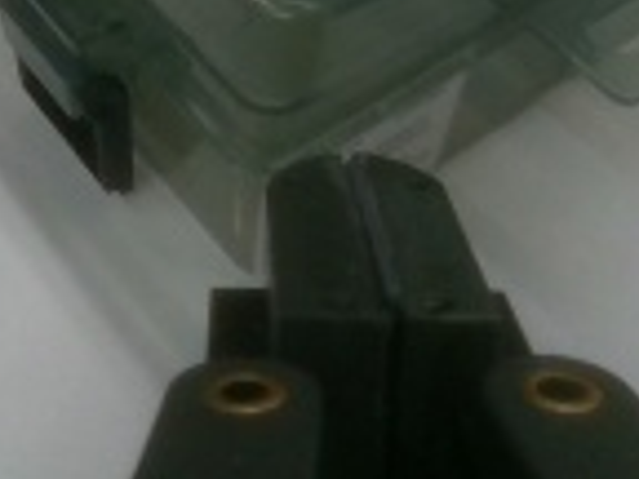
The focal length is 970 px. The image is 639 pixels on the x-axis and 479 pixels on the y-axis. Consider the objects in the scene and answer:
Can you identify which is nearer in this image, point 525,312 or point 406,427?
point 406,427

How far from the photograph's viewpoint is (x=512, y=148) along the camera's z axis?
0.163 m

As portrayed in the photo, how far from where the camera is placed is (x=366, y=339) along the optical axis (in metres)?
0.078

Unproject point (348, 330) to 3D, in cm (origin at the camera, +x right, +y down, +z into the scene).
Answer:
(0.2, 0.7, 7.8)

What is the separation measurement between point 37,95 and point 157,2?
4.1cm

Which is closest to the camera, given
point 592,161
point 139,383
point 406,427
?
point 406,427

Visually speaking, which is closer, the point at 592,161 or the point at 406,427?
the point at 406,427

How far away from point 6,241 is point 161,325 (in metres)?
0.028

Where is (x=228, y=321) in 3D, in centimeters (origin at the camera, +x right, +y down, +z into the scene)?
(-0.8, 0.7, 8.6)

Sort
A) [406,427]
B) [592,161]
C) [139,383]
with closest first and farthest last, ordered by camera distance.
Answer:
[406,427], [139,383], [592,161]

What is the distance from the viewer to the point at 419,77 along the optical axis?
10.7 cm

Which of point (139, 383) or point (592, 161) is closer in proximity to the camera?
point (139, 383)

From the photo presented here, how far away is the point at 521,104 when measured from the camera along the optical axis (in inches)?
6.31

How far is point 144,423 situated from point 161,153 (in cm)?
3.9

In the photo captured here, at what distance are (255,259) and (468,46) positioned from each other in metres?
0.042

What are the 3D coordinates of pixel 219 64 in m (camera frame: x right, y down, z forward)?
(-0.012, -0.021, 0.111)

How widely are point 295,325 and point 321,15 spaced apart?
0.129 ft

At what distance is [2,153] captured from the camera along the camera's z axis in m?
0.152

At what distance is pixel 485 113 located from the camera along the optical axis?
0.151 metres

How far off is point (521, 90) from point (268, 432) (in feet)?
0.328

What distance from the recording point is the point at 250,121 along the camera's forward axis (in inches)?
3.81

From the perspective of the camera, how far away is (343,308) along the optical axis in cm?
7.8

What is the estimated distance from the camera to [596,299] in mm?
150
